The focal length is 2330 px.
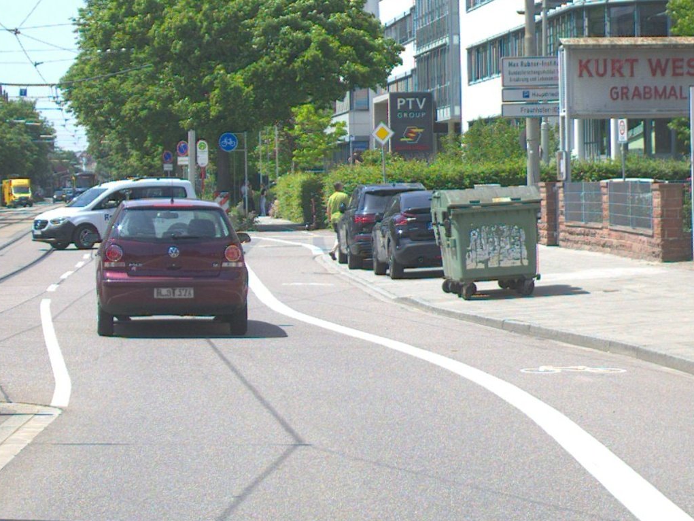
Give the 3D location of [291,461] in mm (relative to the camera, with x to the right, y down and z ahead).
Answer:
(-305, 1092, 12778)

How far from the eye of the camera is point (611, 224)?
46.7m

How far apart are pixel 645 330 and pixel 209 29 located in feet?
186

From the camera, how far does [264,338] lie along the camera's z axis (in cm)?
2358

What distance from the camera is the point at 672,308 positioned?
85.2 feet

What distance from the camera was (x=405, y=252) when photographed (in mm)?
42783

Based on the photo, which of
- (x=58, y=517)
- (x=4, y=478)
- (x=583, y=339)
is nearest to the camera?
(x=58, y=517)

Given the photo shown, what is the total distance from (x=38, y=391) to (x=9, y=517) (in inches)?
263

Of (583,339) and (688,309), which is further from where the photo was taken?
(688,309)

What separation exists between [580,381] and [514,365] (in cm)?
163

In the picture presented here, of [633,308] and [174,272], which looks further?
[633,308]

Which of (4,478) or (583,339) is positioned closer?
(4,478)

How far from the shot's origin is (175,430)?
1434 centimetres

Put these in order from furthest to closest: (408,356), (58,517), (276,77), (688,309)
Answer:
(276,77)
(688,309)
(408,356)
(58,517)

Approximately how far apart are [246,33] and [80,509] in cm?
6848

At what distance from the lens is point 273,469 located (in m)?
12.5

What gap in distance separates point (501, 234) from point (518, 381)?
1283cm

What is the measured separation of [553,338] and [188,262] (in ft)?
12.6

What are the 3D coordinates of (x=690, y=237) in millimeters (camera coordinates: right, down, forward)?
(5785, -387, 39165)

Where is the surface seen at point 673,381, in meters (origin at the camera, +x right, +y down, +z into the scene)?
(2.54, 0.94, 18.08)

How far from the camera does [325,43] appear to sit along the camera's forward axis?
77.7m

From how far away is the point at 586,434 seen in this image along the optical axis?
1427 cm

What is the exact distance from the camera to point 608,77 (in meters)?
53.2
